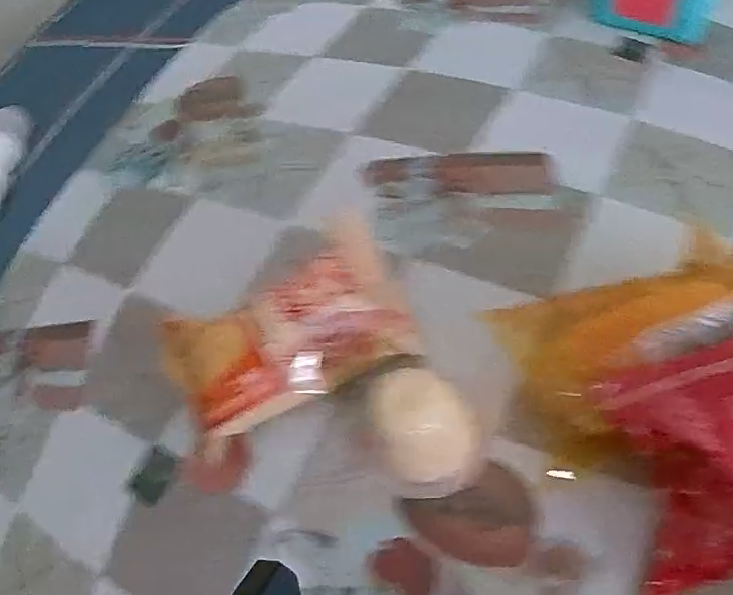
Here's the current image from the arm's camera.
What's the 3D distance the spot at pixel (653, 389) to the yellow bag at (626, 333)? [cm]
Looks like 2.1 centimetres.
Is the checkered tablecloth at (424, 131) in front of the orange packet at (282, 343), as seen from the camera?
No.
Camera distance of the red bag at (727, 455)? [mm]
Approximately 153 millimetres.
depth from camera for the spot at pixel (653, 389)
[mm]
The depth is 173 millimetres.
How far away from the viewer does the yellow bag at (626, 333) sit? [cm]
Around 18.4 centimetres.
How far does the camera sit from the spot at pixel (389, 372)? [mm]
Estimated at 248 millimetres.
